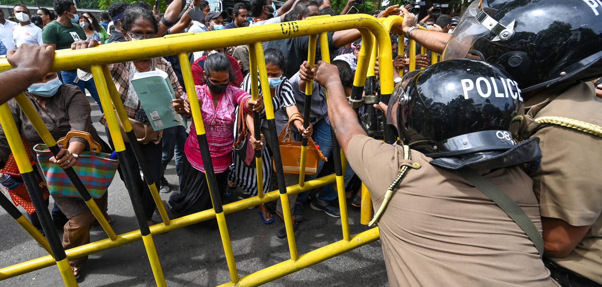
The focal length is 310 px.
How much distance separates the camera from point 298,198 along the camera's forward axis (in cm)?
311

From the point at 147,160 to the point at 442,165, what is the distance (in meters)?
2.44

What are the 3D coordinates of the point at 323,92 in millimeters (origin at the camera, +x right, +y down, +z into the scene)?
(205, -472, 2832)

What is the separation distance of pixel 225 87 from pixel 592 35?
2.12 m

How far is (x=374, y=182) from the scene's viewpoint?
3.90ft

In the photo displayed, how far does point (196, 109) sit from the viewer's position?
1.35 metres

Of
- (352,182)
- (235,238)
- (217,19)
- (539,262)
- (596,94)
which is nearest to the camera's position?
(539,262)

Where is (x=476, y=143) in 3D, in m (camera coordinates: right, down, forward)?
(0.59, 0.00, 1.03)

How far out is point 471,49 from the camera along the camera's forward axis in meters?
1.53

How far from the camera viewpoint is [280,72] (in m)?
2.70

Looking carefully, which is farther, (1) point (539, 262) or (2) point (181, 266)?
(2) point (181, 266)

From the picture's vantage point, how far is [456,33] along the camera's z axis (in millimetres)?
1685

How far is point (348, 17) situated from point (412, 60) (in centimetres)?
87

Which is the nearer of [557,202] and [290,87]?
[557,202]

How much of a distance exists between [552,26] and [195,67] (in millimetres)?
2400

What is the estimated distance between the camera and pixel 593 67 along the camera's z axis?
47.7 inches

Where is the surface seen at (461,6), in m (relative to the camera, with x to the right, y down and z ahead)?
(9.10, -7.77, 17.33)

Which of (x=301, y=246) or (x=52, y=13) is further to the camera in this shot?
(x=52, y=13)

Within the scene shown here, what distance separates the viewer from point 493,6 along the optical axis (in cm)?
153

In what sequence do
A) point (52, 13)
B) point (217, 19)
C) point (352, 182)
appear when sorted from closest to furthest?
point (352, 182)
point (217, 19)
point (52, 13)

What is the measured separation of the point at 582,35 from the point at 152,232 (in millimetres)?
2269

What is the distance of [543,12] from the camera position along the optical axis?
1268 millimetres

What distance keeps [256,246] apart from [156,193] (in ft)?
3.92
